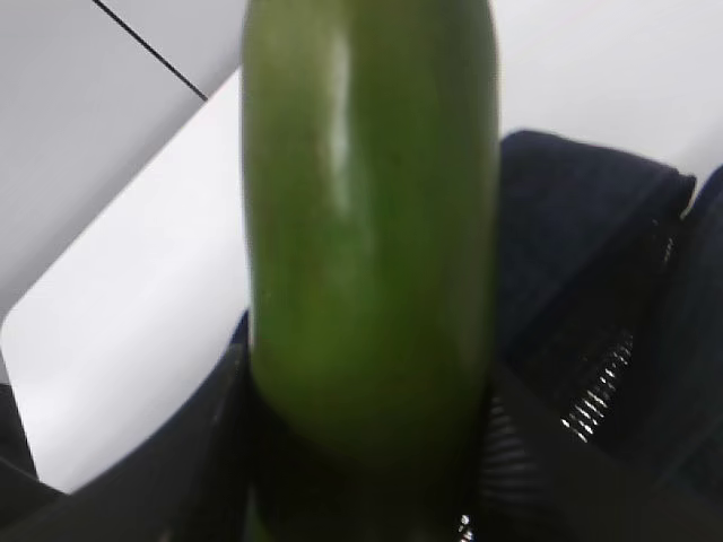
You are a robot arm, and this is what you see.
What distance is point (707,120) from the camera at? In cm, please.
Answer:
32.0
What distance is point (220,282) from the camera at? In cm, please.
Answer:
44.3
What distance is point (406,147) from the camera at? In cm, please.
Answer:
7.6
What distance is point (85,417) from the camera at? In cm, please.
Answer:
45.4
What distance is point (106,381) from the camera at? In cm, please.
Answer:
46.1
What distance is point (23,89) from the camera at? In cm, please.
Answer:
44.5
